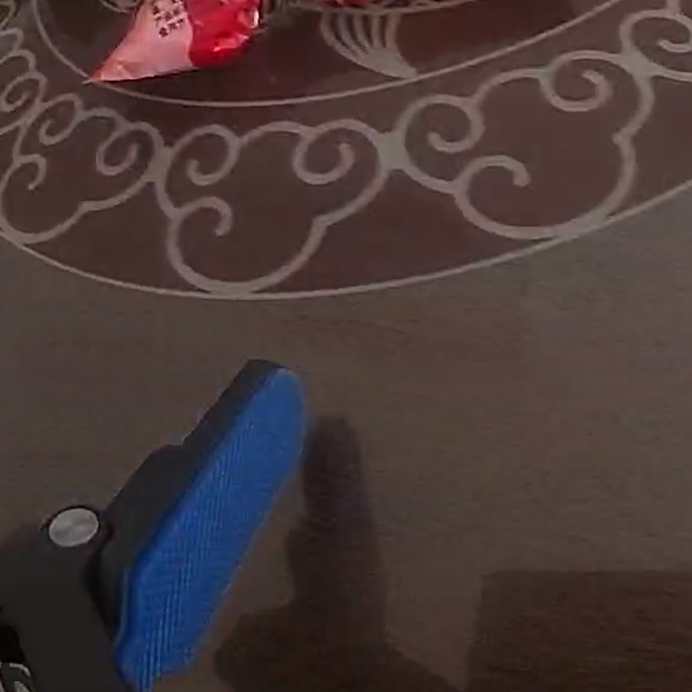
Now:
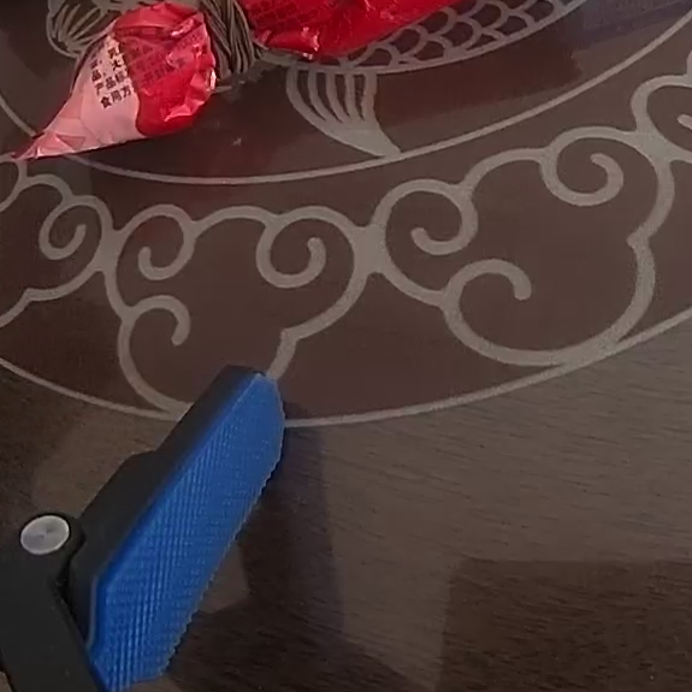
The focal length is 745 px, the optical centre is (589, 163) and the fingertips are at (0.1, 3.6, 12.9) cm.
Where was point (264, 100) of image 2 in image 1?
[298, 38]
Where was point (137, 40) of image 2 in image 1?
out of view
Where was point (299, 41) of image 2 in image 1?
out of view
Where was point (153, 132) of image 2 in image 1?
[203, 63]
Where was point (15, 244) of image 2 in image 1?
[71, 167]
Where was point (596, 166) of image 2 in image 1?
[587, 81]
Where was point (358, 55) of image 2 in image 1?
out of view
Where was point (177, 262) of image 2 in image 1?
[222, 170]
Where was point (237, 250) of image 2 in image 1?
[276, 157]
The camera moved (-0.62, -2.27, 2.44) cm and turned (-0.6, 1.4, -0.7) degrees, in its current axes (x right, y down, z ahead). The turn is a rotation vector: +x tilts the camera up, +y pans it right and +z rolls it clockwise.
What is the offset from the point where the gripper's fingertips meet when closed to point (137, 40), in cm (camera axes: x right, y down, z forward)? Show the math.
In image 1: out of view, so can't triangulate
Depth by eye ≈ 13.9 cm
Right of the camera ≈ -9.9 cm
Down from the camera ≈ -2.7 cm
From the fingertips = (right, down, depth) - fingertips = (-9.9, -2.7, 13.9) - (0.1, 3.6, 12.9) = (-10.0, -6.3, 1.0) cm
Would the fingertips close on that exact spot? no
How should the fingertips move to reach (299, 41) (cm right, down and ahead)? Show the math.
In image 1: out of view, so can't triangulate
Depth by eye ≈ 16.1 cm
Right of the camera ≈ -6.7 cm
Down from the camera ≈ -2.8 cm
From the fingertips = (right, down, depth) - fingertips = (-6.7, -2.8, 16.1) - (0.1, 3.6, 12.9) = (-6.8, -6.4, 3.2) cm
Would the fingertips close on that exact spot? no
